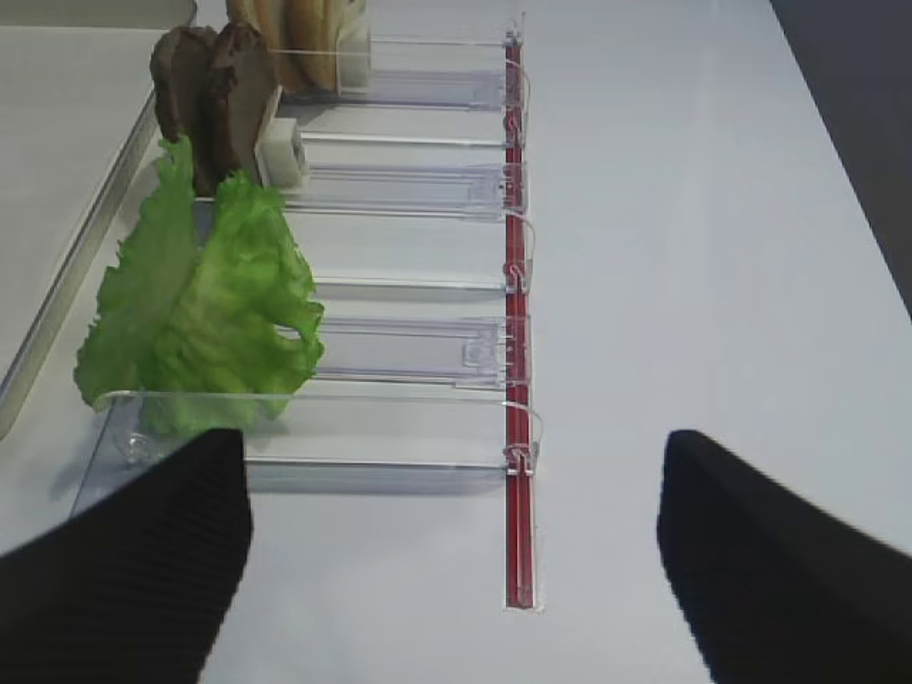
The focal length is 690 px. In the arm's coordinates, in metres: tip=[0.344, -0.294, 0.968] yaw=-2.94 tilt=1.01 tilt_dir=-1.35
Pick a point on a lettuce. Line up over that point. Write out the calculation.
Lettuce: pixel (201, 305)
Going straight down, the gripper lands at: (460, 656)
Error right in the image ≈ -0.106 m
Error up in the image ≈ 0.120 m
Image right, in the arm's axes = (cos(yaw), sin(yaw)) = (cos(-2.94), sin(-2.94)) = (-0.980, -0.200)
Image up, in the arm's axes = (-sin(yaw), cos(yaw)) = (0.200, -0.980)
Move = error right * image right + error up * image up = -0.106 * (-0.980, -0.200) + 0.120 * (0.200, -0.980) = (0.128, -0.096) m
New position = tip + move = (0.344, -0.294) + (0.128, -0.096) = (0.472, -0.390) m
Distance to move = sqrt(0.128^2 + (-0.096)^2) = 0.160 m
Lined up to begin with (within 0.02 m)? 0.160 >= 0.02, so no
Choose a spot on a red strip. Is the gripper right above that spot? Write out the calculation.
Red strip: pixel (520, 429)
Going straight down, the gripper lands at: (460, 656)
Error right in the image ≈ 0.027 m
Error up in the image ≈ 0.094 m
Image right, in the arm's axes = (cos(yaw), sin(yaw)) = (cos(-2.94), sin(-2.94)) = (-0.980, -0.200)
Image up, in the arm's axes = (-sin(yaw), cos(yaw)) = (0.200, -0.980)
Move = error right * image right + error up * image up = 0.027 * (-0.980, -0.200) + 0.094 * (0.200, -0.980) = (-0.008, -0.098) m
New position = tip + move = (0.344, -0.294) + (-0.008, -0.098) = (0.336, -0.392) m
Distance to move = sqrt((-0.008)^2 + (-0.098)^2) = 0.098 m
Lined up (within 0.02 m)? 0.098 >= 0.02, so no
